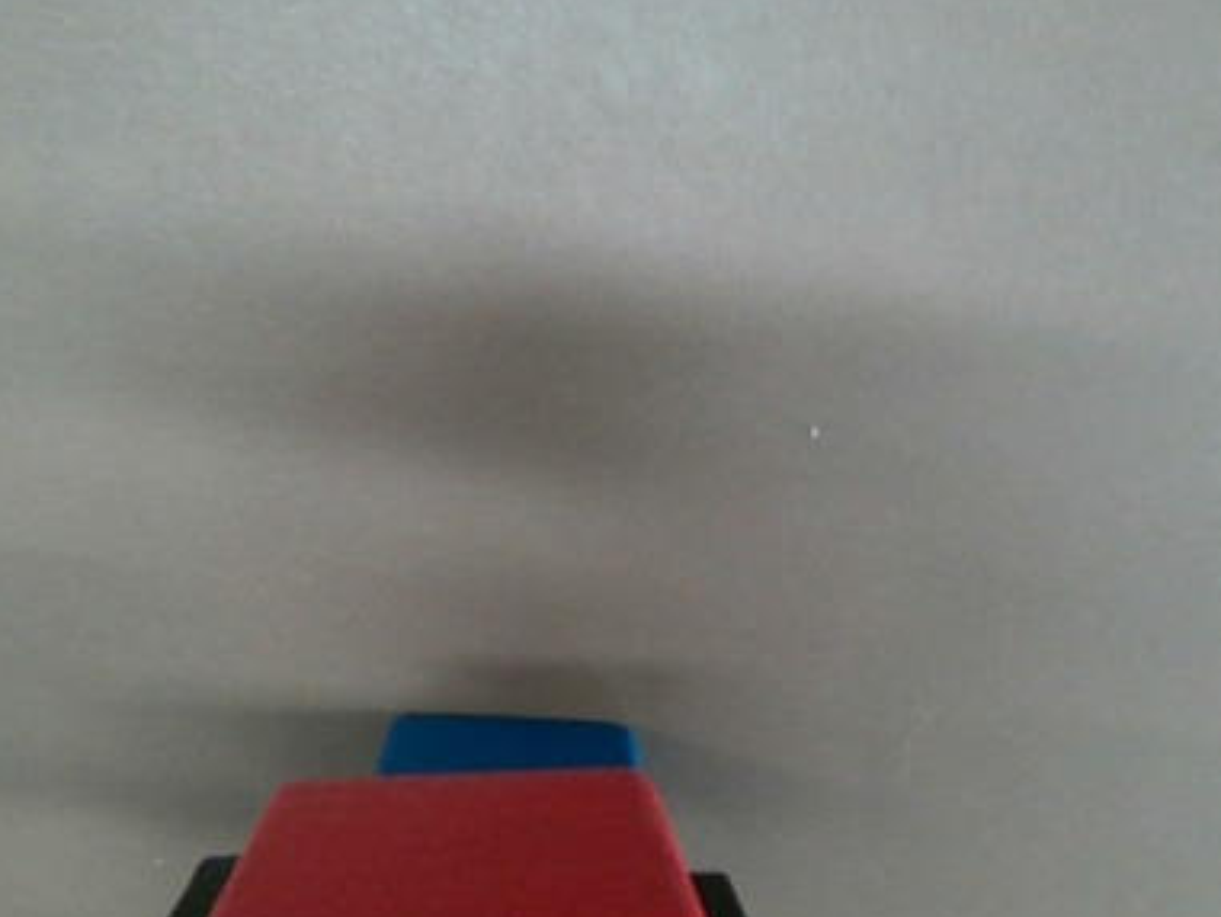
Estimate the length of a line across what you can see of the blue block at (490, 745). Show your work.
Actual size ~ 4.9 cm
Edges: (386, 745), (636, 745)
Apparent size = 636 - 386 = 250 px
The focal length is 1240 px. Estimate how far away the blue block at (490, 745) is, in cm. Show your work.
Distance from the camera = focal length * actual size / apparent size = 1240 * 4.9 / 250 = 24.3 cm
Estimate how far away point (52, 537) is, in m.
0.238
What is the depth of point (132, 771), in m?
0.250
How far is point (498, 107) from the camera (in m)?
0.220
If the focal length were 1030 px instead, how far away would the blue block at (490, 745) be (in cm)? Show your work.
Distance from the camera = focal length * actual size / apparent size = 1030 * 4.9 / 250 = 20.2 cm
